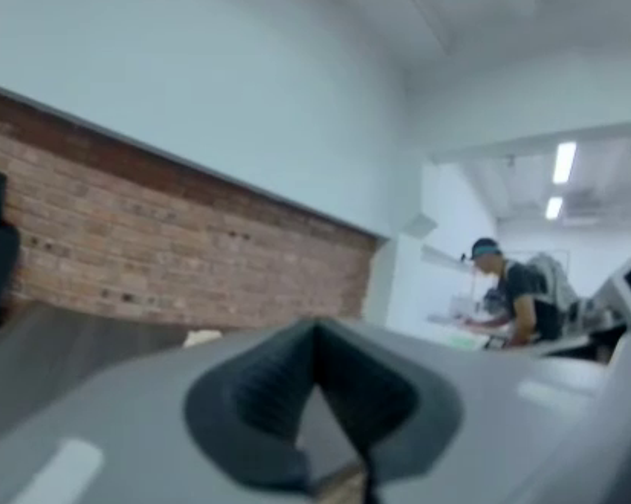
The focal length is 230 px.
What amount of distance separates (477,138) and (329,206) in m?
1.22

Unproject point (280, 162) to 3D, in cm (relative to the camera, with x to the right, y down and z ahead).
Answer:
(-16.2, -40.5, 98.6)

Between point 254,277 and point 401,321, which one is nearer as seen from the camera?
point 254,277

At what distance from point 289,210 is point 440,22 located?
212.0 cm

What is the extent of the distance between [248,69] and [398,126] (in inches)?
52.61

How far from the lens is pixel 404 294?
1715mm

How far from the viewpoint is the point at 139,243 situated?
762mm

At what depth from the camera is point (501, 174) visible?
3121 millimetres

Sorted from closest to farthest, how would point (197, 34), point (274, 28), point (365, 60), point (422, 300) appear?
point (197, 34)
point (274, 28)
point (365, 60)
point (422, 300)

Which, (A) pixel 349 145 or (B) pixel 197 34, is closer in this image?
(B) pixel 197 34

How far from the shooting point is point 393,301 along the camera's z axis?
1.62 meters

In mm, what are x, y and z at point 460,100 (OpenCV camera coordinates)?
(1177, -1153, 1387)

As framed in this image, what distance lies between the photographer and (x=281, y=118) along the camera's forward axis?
3.153 feet

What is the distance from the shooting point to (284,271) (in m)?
1.23

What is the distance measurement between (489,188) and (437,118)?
3.24m

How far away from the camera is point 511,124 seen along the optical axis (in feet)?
3.69

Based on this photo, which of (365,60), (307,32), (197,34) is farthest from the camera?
(365,60)

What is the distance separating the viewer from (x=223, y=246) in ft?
3.25

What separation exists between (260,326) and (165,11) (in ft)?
4.99

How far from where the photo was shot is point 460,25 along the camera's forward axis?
3.978ft

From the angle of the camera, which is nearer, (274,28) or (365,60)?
(274,28)

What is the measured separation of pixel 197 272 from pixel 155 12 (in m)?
1.12

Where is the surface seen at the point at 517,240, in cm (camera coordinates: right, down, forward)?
(502.6, -6.3, 472.9)
